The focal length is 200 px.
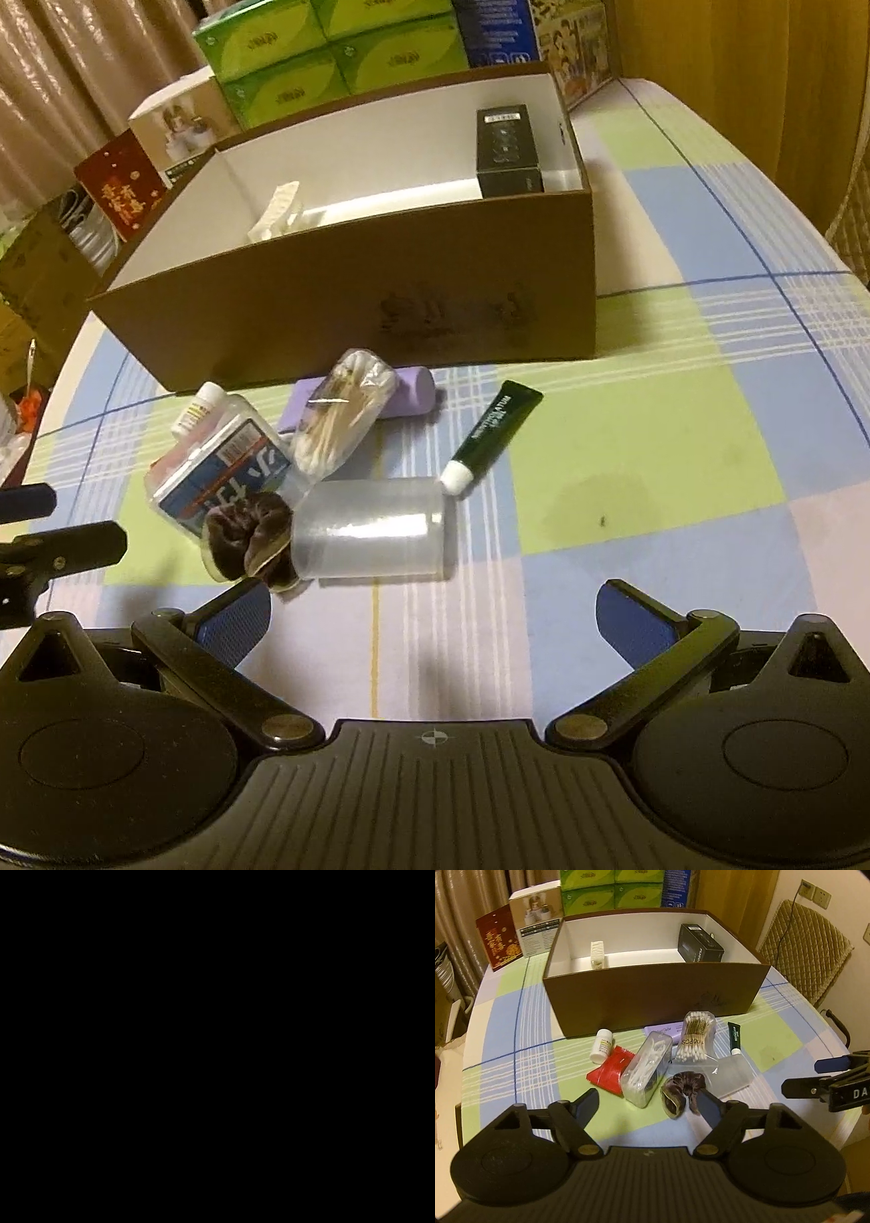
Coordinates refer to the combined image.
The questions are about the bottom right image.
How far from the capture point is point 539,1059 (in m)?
0.28

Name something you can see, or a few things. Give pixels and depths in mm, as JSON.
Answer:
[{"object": "scrunchie", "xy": [683, 1091], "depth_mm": 234}, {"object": "flosser case", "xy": [645, 1069], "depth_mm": 225}]

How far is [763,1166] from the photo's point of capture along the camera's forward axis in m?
0.05

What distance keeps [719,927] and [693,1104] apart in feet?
1.25

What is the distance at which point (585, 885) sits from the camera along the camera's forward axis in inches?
14.13

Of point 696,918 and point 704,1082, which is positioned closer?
point 704,1082

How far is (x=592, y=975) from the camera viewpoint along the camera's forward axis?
22.6cm

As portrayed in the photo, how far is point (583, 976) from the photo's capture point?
224 millimetres

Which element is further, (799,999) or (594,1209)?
(799,999)

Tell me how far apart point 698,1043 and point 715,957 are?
0.698 feet

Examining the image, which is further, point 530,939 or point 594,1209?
point 530,939

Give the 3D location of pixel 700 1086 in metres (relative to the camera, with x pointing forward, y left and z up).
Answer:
(0.237, -0.064, -0.053)

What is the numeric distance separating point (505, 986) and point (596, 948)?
241 millimetres

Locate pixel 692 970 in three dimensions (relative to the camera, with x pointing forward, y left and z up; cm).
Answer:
(25.3, -5.9, 9.6)

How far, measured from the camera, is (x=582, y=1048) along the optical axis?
0.30 m

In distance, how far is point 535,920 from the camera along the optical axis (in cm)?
38.0

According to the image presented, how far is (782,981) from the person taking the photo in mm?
455

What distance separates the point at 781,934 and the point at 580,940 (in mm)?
907
